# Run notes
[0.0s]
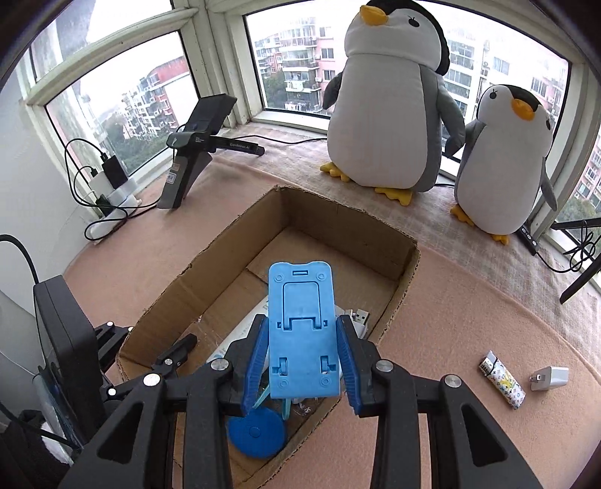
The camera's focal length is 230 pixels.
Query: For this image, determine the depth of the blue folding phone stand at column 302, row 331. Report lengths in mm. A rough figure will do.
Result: 117
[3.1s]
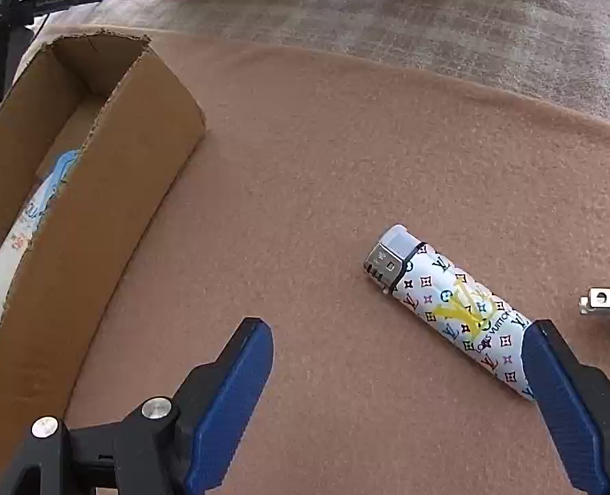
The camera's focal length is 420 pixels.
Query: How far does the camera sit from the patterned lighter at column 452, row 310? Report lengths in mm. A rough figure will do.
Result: 137
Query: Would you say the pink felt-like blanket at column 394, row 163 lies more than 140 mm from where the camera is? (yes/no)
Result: Yes.
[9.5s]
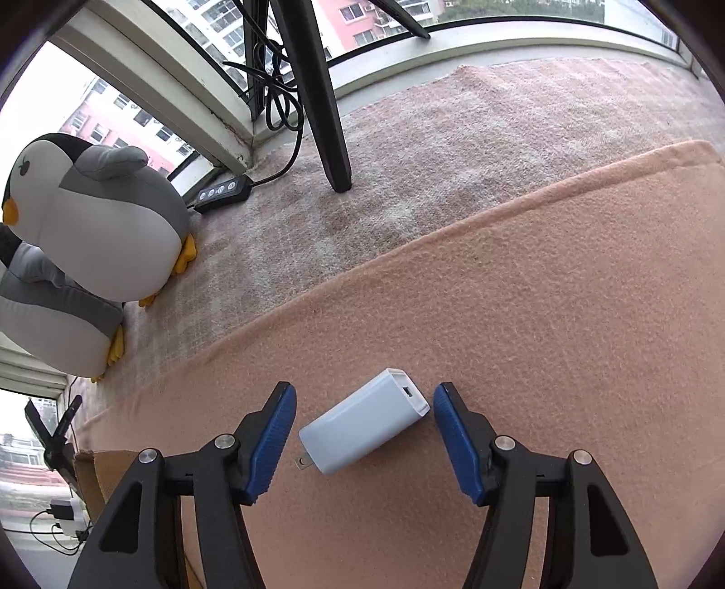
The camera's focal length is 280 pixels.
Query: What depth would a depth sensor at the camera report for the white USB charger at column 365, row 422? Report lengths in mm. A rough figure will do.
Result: 96
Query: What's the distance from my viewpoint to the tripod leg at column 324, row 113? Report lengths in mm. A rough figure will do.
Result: 125
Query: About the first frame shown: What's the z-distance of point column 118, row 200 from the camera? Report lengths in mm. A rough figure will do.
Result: 341
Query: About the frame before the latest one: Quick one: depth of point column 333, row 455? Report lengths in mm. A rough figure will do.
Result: 145
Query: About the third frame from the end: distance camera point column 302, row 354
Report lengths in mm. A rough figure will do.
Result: 112
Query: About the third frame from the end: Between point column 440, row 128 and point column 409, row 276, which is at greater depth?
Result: point column 440, row 128
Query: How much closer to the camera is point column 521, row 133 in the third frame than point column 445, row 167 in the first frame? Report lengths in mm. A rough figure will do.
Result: 187
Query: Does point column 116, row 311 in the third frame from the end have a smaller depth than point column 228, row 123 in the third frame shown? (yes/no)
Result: No.
